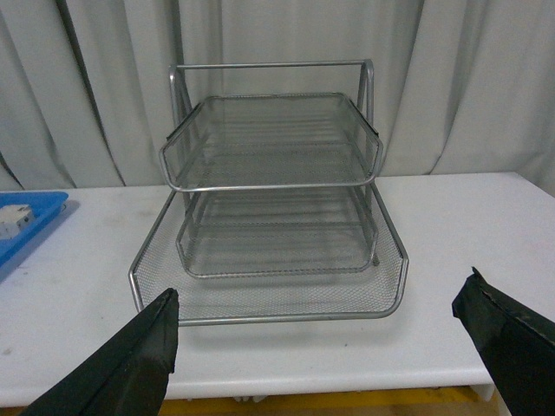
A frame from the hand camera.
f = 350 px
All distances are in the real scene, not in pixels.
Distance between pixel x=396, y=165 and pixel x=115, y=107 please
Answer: 57.8 cm
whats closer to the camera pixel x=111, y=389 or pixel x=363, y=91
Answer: pixel x=111, y=389
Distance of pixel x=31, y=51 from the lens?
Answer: 57.8 cm
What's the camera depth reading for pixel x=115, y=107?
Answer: 64.0 cm
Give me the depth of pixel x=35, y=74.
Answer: 59.9 cm
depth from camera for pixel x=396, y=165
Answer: 74.7 cm
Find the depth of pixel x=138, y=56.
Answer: 58.1 cm
